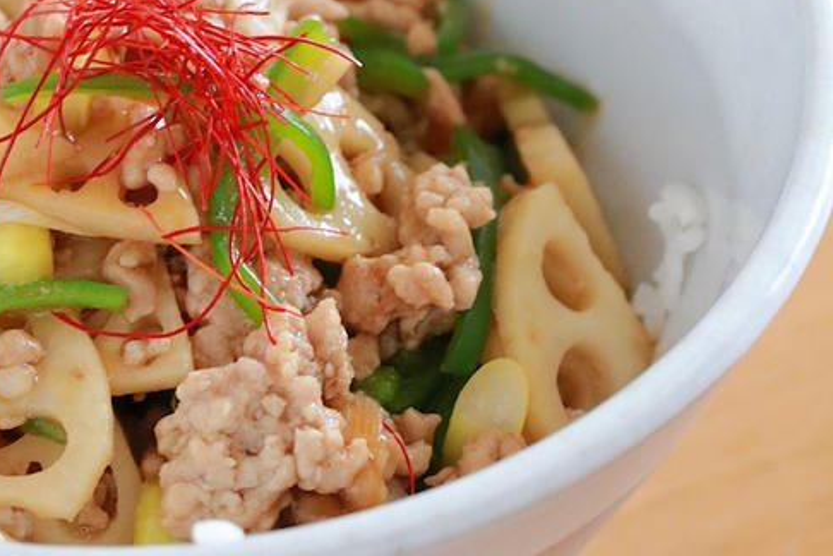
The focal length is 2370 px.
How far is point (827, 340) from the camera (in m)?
0.34
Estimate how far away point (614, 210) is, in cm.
34.0
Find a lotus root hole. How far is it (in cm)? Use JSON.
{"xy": [14, 453], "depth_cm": 29.2}
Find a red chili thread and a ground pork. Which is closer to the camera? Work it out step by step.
Red chili thread: pixel (173, 74), depth ≈ 30.8 cm
Ground pork: pixel (257, 429), depth ≈ 27.7 cm
Comparison: 27.7 < 30.8
Answer: ground pork
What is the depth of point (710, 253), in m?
0.30
